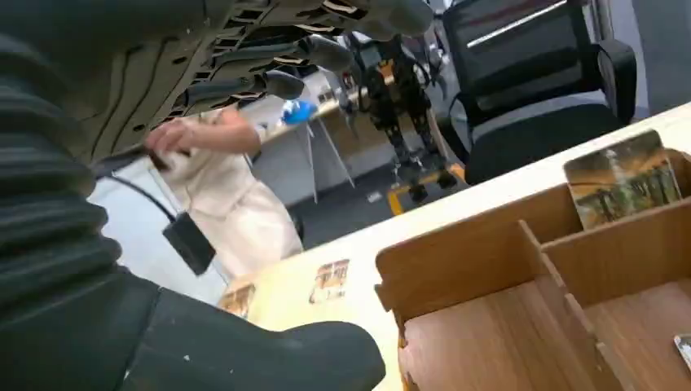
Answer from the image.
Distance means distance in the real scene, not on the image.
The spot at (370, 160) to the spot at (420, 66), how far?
They're about 1019 mm apart.

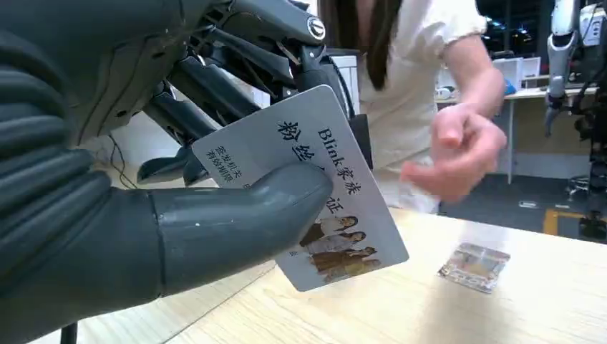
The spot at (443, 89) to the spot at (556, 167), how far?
They're about 980 mm apart.

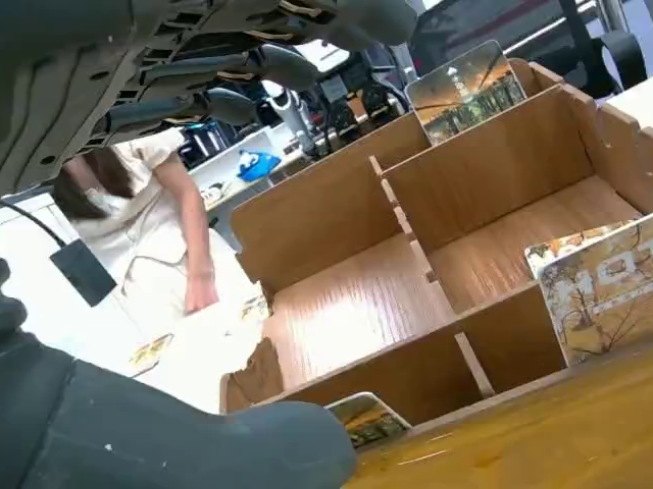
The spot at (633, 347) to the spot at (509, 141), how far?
They're about 129 mm apart.

